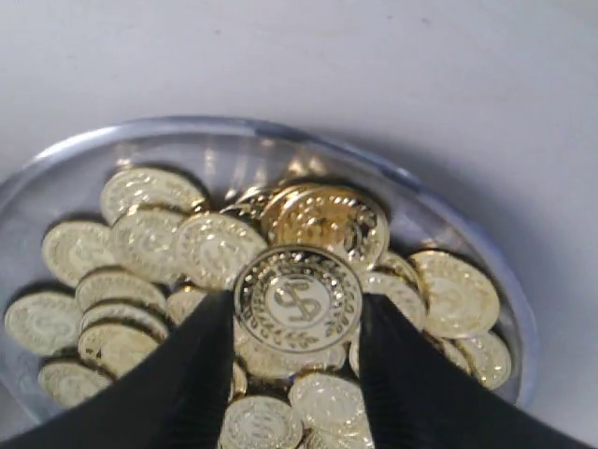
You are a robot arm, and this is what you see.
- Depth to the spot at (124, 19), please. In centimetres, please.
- ~12.0 cm
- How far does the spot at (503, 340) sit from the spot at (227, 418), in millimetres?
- ~114 mm
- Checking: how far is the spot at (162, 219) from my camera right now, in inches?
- ~5.7 in
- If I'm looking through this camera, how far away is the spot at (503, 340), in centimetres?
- ~14.9 cm
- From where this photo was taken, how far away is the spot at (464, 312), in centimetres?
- ~14.4 cm
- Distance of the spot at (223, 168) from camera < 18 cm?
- yes
